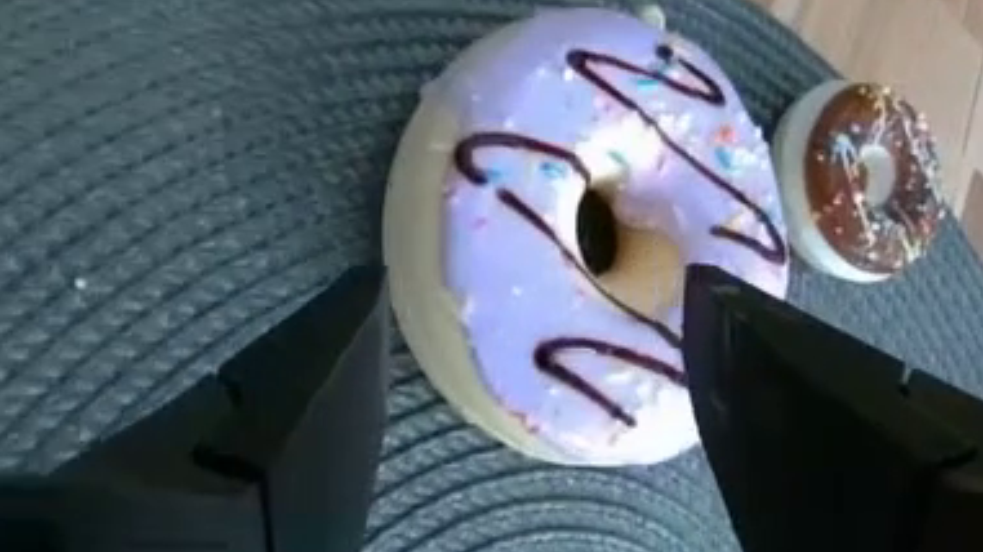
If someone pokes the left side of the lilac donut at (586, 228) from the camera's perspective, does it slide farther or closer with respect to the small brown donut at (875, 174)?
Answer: closer
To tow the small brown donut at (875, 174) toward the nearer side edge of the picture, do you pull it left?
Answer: no
